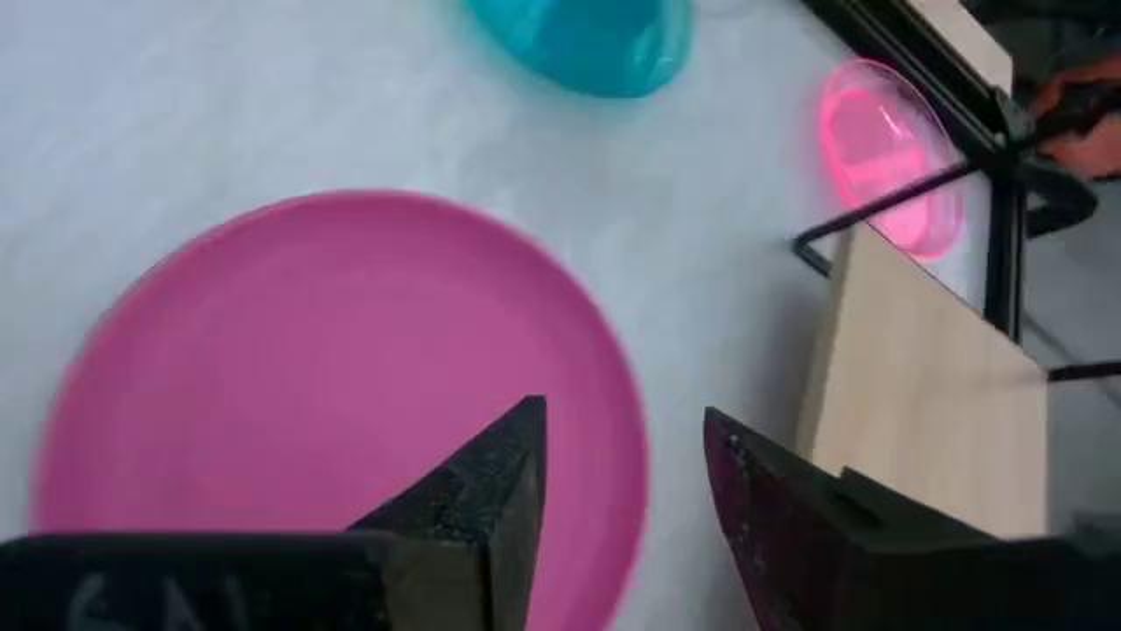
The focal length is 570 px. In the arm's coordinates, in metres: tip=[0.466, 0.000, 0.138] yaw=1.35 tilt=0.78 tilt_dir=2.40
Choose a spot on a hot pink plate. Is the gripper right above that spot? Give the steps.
Hot pink plate: pixel (344, 330)
Spot straight below the gripper: (440, 452)
Error right in the picture ≈ -0.042 m
Error up in the picture ≈ 0.044 m
Picture right, in the arm's axes = (cos(yaw), sin(yaw)) = (cos(1.35), sin(1.35)) = (0.219, 0.976)
Picture up, in the arm's axes = (-sin(yaw), cos(yaw)) = (-0.976, 0.219)
Move = error right · picture right + error up · picture up = -0.042 · (0.219, 0.976) + 0.044 · (-0.976, 0.219) = (-0.052, -0.031) m
New position = tip + move = (0.466, 0.000) + (-0.052, -0.031) = (0.414, -0.031) m
Length of the move = √((-0.052)² + (-0.031)²) = 0.061 m
Lined up (within 0.02 m)? 0.061 ≥ 0.02, so no
